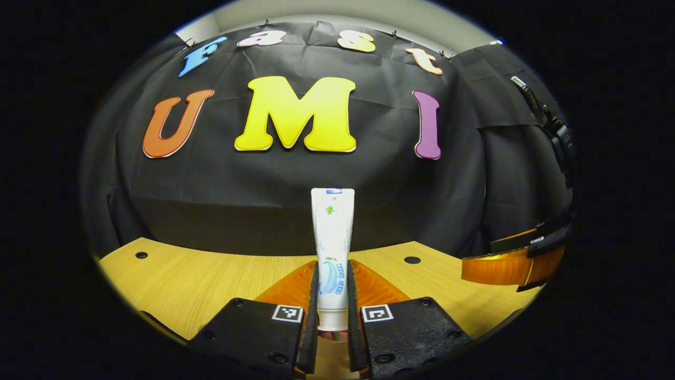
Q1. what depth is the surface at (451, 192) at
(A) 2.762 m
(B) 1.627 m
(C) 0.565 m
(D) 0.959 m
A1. C

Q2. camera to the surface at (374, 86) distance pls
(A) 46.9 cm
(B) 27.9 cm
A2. A

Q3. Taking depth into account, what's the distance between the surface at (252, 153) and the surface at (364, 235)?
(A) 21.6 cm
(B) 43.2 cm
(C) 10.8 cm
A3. B

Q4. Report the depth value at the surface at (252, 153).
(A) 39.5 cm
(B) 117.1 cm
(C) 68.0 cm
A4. A

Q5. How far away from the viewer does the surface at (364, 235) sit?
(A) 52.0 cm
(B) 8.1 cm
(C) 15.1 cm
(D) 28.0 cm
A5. A

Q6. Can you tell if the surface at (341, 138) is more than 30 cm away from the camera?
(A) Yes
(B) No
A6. A

